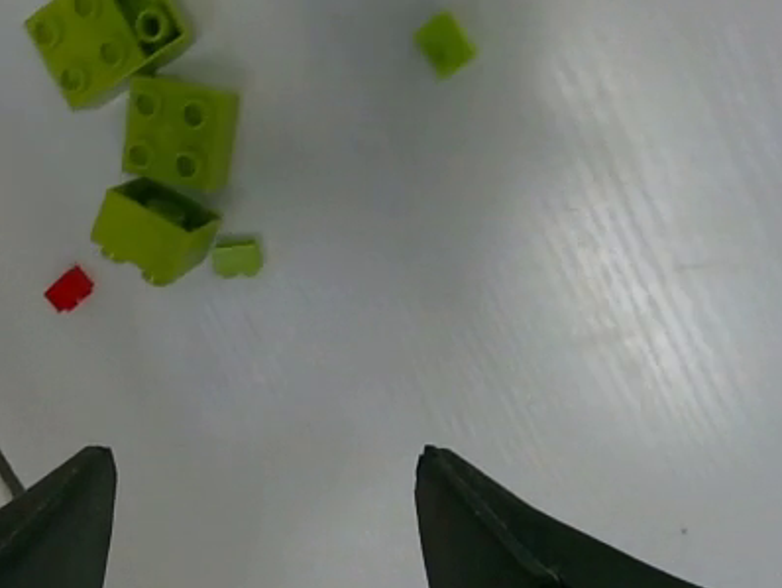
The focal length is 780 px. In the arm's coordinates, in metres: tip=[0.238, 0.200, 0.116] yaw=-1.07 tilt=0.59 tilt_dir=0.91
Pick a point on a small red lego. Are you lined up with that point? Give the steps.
Small red lego: at (73, 288)
Where the gripper would land: (363, 299)
Offset right in the picture ~ -0.107 m
Offset up in the picture ~ 0.000 m
Picture right, in the arm's axes = (cos(yaw), sin(yaw)) = (cos(-1.07), sin(-1.07)) = (0.480, -0.877)
Picture up, in the arm's axes = (-sin(yaw), cos(yaw)) = (0.877, 0.480)
Move = offset right * picture right + offset up * picture up = -0.107 * (0.480, -0.877) + 0.000 * (0.877, 0.480) = (-0.051, 0.094) m
Goal = tip + move = (0.238, 0.200) + (-0.051, 0.094) = (0.187, 0.294) m
Length of the move = sqrt((-0.051)**2 + 0.094**2) = 0.107 m
Lined up (within 0.02 m)? 0.107 >= 0.02, so no
